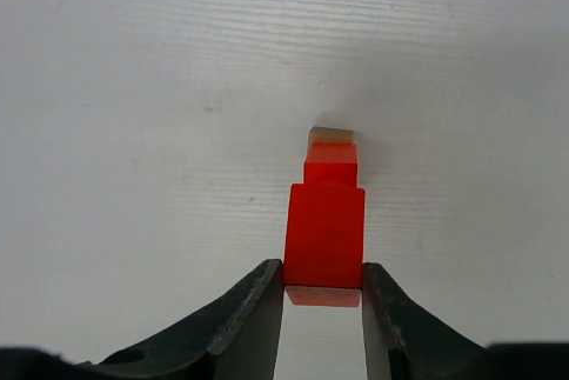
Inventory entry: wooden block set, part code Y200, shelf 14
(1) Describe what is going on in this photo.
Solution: Two dark gripper fingers reach in from the bottom and grip a bright red block. Beyond it, more red and a tan piece can be seen in line with it, over a pale surface that is otherwise mostly empty.
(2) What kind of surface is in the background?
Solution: It is a pale, whitish-grey flat surface with faint grain lines and a few small marks.
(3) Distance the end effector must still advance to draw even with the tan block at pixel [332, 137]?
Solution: 12.2 cm.
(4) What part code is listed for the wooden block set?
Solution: The part code listed is Y200.
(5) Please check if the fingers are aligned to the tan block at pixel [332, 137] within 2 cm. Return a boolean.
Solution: False
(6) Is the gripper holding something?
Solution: Yes, the gripper is holding a red block between its fingers.
